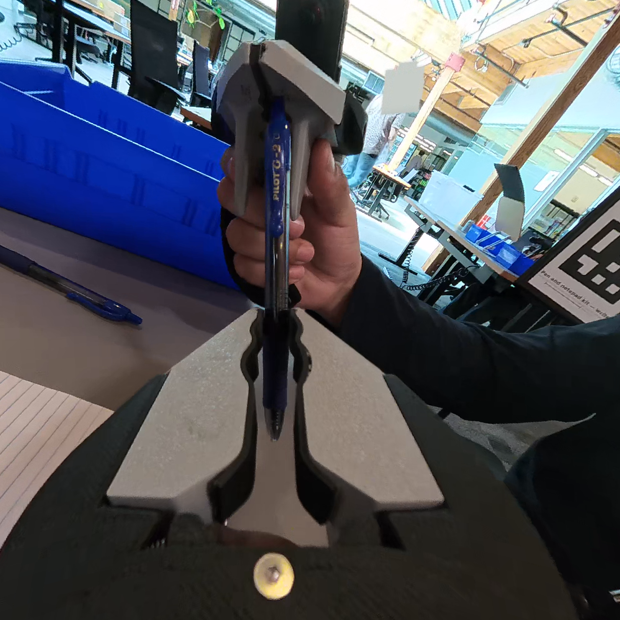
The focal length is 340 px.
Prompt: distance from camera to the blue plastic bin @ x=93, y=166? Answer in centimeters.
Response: 27.8 centimeters, roughly.

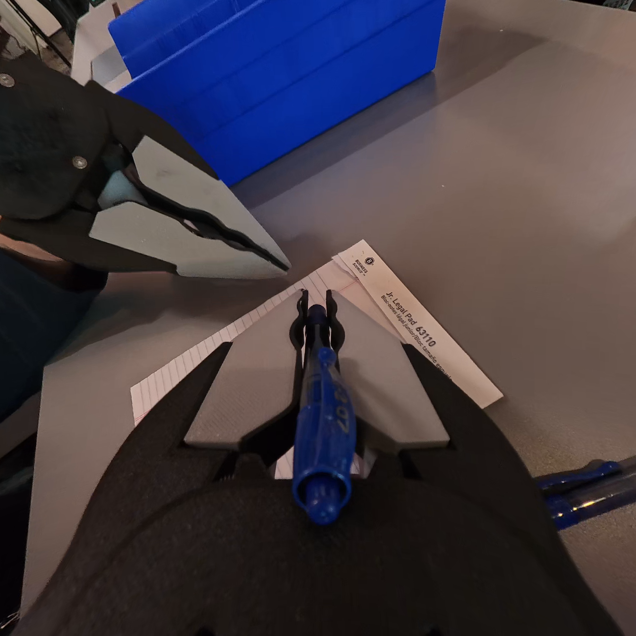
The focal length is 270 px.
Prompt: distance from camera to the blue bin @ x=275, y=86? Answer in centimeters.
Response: 21.5 centimeters, roughly.

